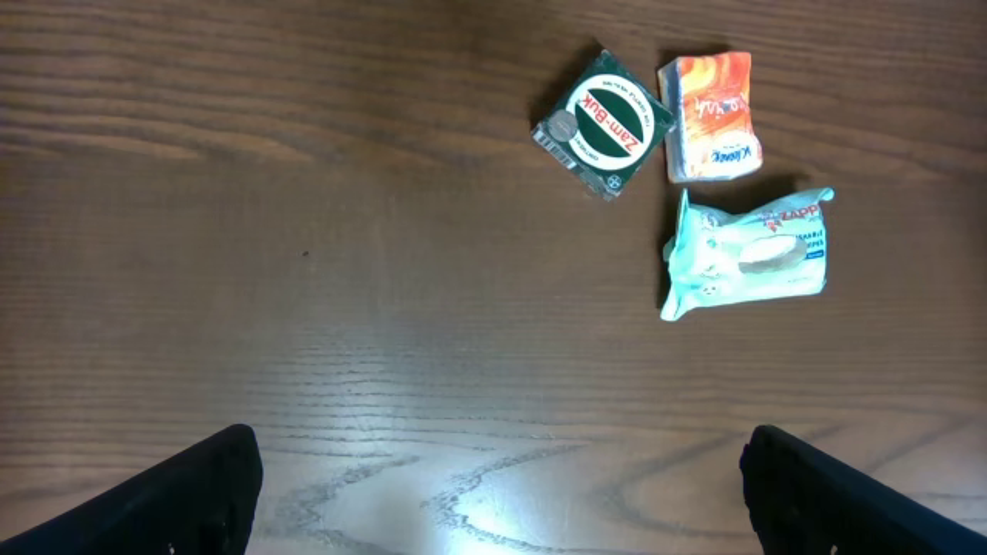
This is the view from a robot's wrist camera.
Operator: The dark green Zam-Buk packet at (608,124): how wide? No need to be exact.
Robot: 62 mm
